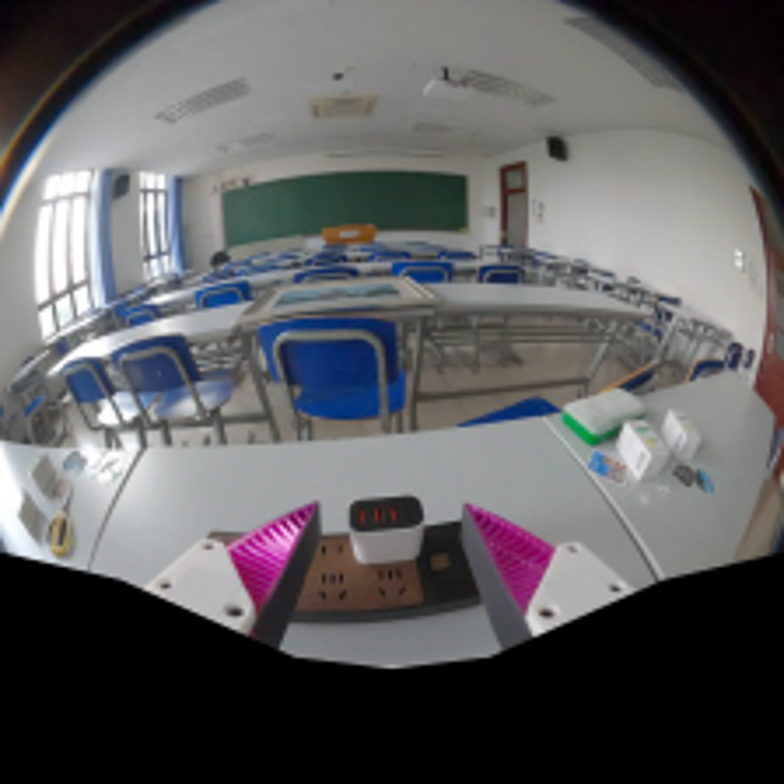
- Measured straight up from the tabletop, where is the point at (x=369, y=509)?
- roughly 8.5 cm
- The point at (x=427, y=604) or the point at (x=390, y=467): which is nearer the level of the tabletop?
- the point at (x=390, y=467)
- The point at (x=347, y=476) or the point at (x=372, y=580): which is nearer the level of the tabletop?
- the point at (x=347, y=476)
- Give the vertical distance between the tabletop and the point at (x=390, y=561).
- roughly 3.4 cm
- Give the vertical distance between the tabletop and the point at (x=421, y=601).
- roughly 3.0 cm
